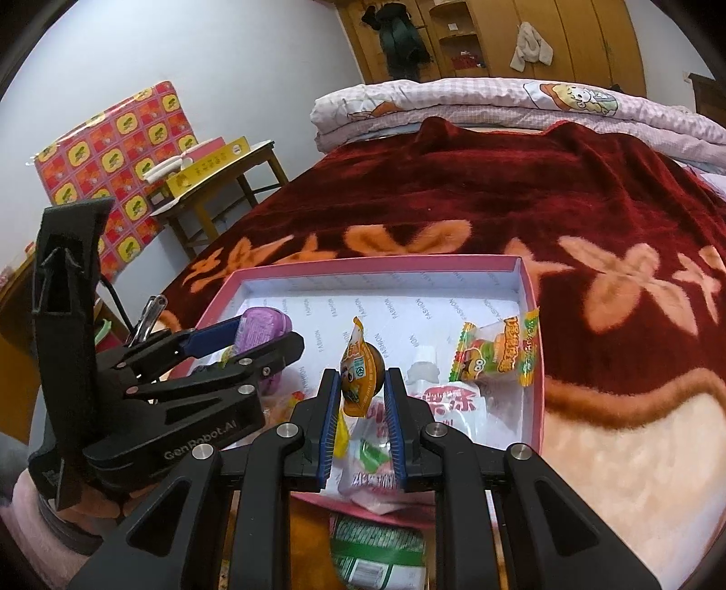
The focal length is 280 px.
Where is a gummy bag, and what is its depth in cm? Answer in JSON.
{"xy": [499, 352], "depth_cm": 13.8}
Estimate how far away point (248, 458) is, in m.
0.064
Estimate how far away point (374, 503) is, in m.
0.108
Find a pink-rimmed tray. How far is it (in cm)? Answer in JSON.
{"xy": [377, 263], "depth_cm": 22.3}
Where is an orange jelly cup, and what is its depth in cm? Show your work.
Pixel: (361, 377)
Endpoints: (340, 366), (384, 366)
Span in the image = 384 - 340 = 44 px
True span ≈ 1.9 cm
Distance = focal length × true span / span in the image = 280 × 1.9 / 44 = 12.1 cm
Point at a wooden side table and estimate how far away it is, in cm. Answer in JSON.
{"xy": [218, 181], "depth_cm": 100.1}
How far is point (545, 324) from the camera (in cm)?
17.0
